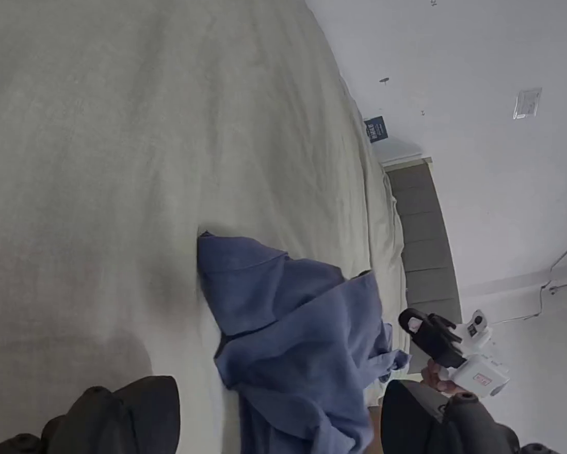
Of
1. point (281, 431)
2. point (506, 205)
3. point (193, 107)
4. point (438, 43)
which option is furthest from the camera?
point (506, 205)

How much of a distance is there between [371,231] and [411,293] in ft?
2.344

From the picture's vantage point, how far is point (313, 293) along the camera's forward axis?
16.1cm

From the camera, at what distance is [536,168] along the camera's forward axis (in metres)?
1.589

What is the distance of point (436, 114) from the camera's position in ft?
4.393

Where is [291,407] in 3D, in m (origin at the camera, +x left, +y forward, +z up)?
(-0.004, 0.135, -0.095)

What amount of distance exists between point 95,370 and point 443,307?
4.643 feet

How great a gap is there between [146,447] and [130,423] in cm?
1.3

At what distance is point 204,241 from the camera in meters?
0.148

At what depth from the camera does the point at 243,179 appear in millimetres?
203

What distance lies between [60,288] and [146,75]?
111 mm

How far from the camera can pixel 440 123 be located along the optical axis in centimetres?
139.0

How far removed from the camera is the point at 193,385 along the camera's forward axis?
12.4cm

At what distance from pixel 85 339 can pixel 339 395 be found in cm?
13.1

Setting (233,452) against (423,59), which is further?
(423,59)

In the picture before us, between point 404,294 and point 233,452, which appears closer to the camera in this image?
point 233,452

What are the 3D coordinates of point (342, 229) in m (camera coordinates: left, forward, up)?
(-0.093, 0.457, -0.003)

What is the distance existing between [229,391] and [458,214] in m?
2.630

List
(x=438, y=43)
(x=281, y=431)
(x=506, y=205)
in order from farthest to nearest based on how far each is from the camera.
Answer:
(x=506, y=205), (x=438, y=43), (x=281, y=431)

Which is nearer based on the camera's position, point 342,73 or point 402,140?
point 342,73

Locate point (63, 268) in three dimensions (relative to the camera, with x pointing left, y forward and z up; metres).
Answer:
(0.076, 0.082, -0.012)

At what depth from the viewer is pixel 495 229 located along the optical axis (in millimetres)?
2486

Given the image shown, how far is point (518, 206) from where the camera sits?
206.0 centimetres
